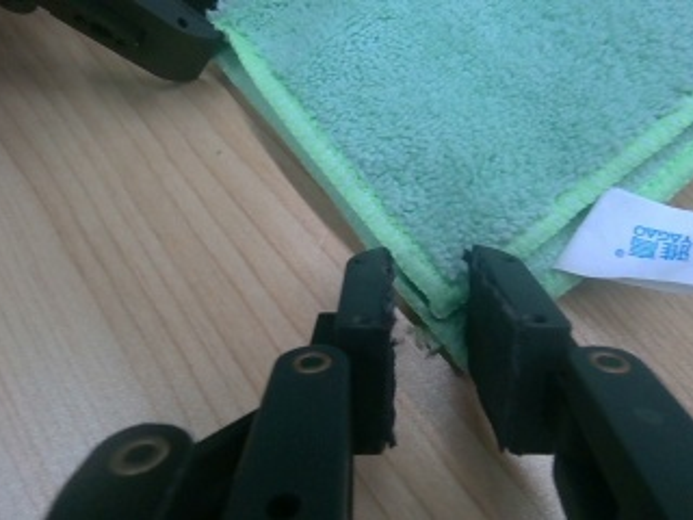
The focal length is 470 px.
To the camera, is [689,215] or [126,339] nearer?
[689,215]

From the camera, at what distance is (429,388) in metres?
0.11

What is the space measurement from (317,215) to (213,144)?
0.04m

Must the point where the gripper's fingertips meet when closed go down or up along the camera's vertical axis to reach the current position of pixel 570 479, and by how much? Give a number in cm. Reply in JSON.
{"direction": "down", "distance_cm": 2.6}

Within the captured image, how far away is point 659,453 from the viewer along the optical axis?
4.8 cm

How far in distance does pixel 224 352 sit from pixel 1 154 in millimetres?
99

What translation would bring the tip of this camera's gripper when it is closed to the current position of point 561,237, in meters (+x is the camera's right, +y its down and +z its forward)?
(0.027, -0.011, -0.014)

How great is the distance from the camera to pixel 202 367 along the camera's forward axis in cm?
11.6

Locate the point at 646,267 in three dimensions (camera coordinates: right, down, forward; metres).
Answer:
(0.063, 0.002, 0.094)

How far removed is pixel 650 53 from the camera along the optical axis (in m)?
0.11

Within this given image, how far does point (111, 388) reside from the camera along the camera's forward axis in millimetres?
117

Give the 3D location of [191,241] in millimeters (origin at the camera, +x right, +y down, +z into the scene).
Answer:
(-41, -5, 131)

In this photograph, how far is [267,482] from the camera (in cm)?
5.0

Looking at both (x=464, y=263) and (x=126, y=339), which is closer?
(x=464, y=263)

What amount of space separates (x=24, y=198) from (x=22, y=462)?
0.242ft

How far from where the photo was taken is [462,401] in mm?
105

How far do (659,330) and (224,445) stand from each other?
9.9cm

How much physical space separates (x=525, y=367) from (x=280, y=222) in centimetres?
8.0

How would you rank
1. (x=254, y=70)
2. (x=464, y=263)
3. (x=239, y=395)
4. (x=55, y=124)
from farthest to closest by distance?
(x=55, y=124) > (x=254, y=70) > (x=239, y=395) > (x=464, y=263)

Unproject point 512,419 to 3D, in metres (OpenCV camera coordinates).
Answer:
(0.026, 0.025, 0.072)

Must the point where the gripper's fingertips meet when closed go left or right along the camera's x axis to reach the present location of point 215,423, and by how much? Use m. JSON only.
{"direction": "left", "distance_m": 0.049}

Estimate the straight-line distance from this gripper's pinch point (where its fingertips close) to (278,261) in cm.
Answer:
4.0

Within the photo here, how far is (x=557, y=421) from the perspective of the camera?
0.07 m

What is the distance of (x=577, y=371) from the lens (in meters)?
0.06

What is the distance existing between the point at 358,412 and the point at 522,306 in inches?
1.21

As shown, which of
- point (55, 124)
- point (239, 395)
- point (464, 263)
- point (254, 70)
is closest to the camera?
point (464, 263)
